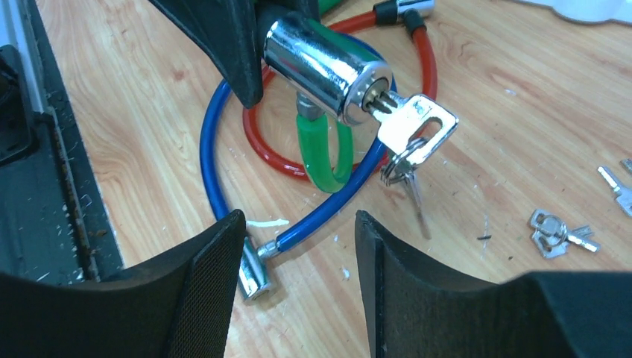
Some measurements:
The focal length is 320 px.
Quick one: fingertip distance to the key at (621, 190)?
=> 24.0 centimetres
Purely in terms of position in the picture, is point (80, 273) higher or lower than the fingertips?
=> lower
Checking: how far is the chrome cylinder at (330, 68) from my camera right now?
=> 9.0 centimetres
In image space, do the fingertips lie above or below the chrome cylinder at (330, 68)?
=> below
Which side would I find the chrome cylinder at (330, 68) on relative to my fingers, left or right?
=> right
